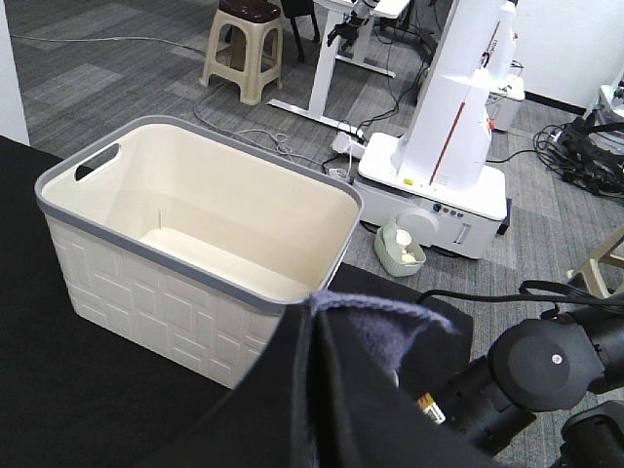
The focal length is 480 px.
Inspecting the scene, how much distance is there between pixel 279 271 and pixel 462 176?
4.388ft

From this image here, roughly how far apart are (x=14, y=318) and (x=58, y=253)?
0.444 feet

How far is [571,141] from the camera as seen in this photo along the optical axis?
288.9 centimetres

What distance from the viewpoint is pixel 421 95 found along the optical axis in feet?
5.93

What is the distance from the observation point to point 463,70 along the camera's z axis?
5.535 feet

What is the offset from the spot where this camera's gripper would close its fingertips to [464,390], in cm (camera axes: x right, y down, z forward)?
(14.0, 12.9, 31.8)

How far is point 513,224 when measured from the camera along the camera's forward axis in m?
2.34

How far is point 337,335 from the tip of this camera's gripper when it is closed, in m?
0.03

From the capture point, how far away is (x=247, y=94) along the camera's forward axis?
104.25 inches

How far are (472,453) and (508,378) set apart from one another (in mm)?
398

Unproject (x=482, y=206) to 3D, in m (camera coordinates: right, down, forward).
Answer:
(0.686, -0.026, 1.929)

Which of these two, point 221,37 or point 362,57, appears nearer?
point 221,37

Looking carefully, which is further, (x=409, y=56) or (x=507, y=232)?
(x=409, y=56)

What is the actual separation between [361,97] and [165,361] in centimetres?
260.2

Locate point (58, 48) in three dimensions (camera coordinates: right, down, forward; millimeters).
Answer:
(-1423, -932, 2752)

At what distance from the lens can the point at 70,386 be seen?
58.2cm

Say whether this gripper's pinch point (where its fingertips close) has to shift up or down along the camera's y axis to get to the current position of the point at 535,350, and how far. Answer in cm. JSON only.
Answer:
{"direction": "down", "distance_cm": 8.6}

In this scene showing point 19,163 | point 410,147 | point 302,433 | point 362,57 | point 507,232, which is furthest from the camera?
point 362,57

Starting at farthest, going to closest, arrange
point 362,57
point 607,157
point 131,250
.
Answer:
point 362,57
point 607,157
point 131,250

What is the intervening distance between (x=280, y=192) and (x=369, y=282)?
0.24m

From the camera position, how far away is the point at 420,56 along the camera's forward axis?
3758mm

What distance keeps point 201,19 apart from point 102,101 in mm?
1378

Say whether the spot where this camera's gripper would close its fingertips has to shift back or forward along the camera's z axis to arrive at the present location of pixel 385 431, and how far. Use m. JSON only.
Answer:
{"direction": "back", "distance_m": 0.053}

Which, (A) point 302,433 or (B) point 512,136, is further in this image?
(B) point 512,136

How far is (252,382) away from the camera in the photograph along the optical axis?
8.2 cm

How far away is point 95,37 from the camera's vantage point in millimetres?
2932

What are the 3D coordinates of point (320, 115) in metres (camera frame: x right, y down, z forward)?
(0.054, -0.524, 2.593)
